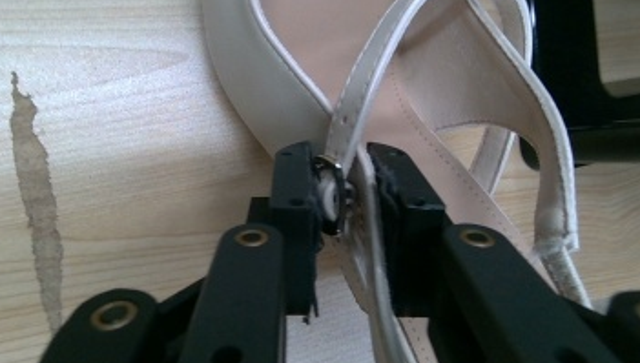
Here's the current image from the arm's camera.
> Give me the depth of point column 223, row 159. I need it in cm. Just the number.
14.2
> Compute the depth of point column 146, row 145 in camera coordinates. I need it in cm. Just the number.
13.2
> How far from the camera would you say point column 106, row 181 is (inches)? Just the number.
5.1
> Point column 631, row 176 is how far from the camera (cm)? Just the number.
21.5
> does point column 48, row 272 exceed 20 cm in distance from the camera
no
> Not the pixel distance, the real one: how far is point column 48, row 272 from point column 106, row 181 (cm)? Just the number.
3.5
